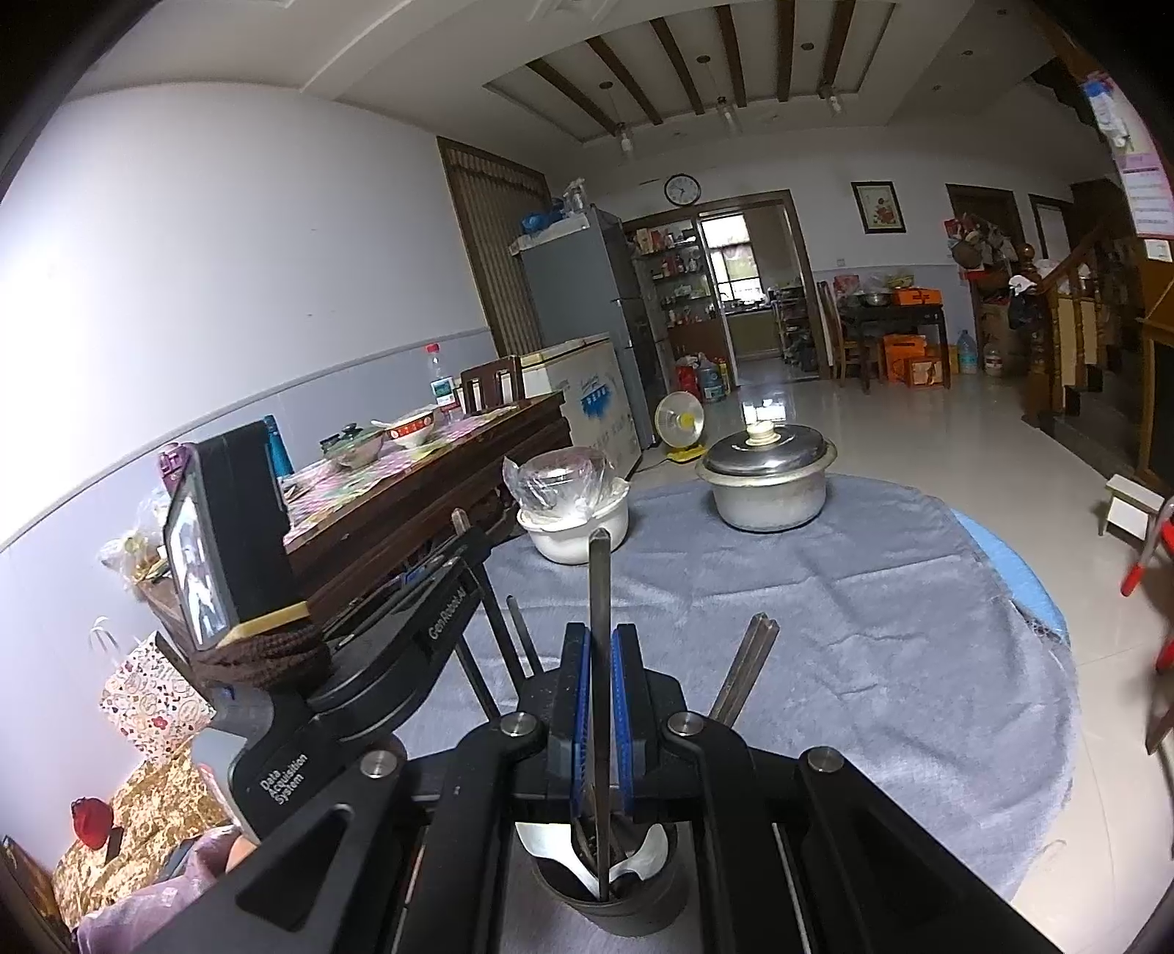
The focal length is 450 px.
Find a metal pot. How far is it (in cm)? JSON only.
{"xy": [768, 478], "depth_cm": 57.5}
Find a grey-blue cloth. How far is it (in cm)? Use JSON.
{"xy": [907, 660], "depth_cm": 34.0}
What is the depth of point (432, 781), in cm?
6.4
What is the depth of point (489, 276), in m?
2.61
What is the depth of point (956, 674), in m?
0.30
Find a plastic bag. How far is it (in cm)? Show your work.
Pixel: (569, 485)
Opposite edges: (514, 497), (621, 478)
Size in pixels = sqrt((621 - 514)^2 + (497 - 478)^2) = 109 px
True size: about 17.1 cm
Distance = focal length * true size / size in pixels = 450 * 17.1 / 109 = 70.6 cm
